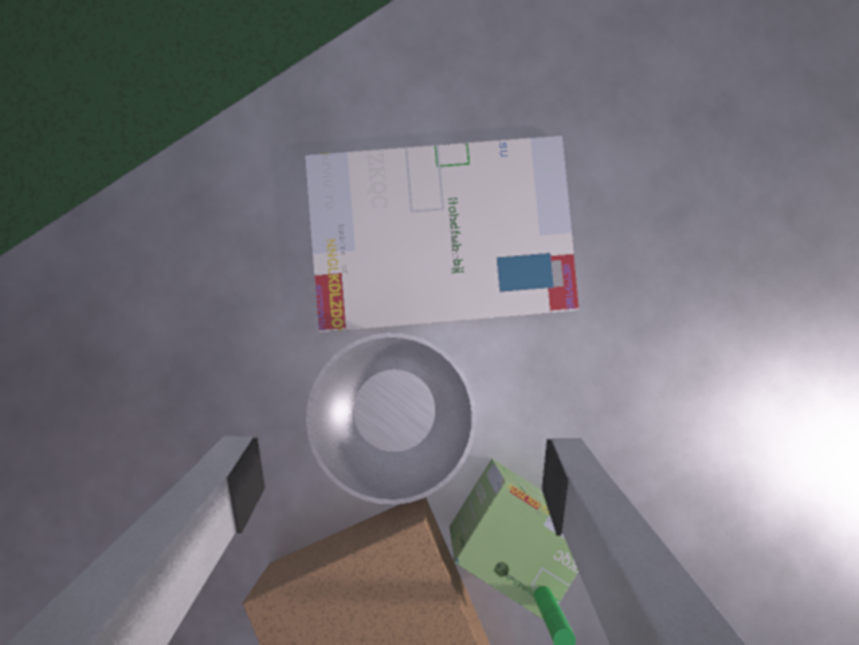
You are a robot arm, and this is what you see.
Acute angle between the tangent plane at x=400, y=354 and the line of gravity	42°
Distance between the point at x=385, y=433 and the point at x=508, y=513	4.1 in
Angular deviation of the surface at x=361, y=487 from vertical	22°
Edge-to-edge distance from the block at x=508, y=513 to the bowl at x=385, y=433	0.9 in
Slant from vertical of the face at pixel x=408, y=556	90°
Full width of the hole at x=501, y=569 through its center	0.4 in
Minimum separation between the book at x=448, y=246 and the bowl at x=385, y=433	0.6 in
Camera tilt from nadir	2°
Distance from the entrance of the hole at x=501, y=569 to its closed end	0.3 in
